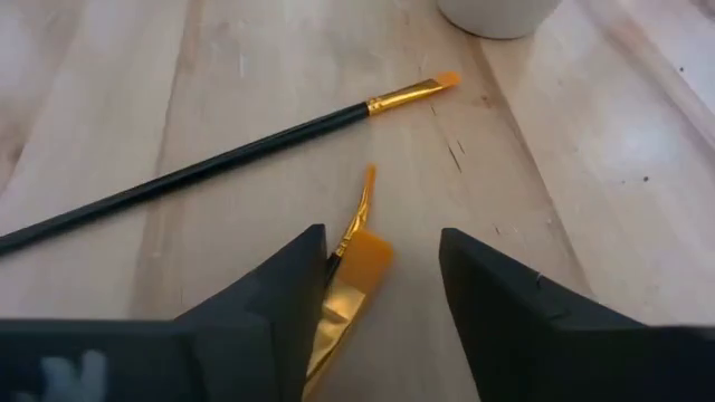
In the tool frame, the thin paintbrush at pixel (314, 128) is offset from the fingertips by 2.4 cm left, 3.6 cm up and 2.8 cm forward.
